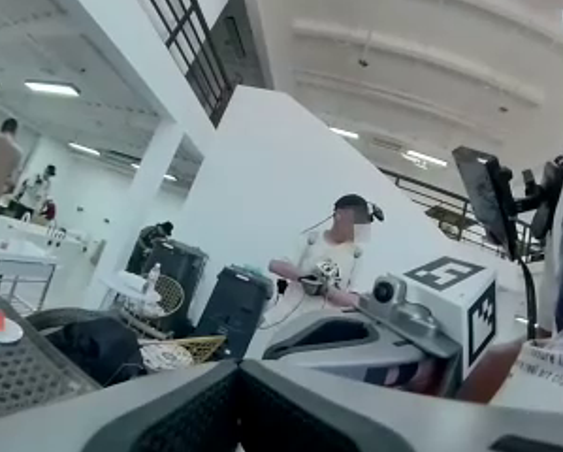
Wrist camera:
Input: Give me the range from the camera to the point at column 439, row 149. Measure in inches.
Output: 275.1
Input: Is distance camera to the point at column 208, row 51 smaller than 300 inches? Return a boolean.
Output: true
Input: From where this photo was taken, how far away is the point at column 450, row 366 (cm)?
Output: 18.6
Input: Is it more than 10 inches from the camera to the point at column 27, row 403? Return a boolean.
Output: true
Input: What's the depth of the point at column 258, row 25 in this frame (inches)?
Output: 160.9
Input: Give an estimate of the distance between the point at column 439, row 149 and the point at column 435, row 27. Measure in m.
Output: 3.409
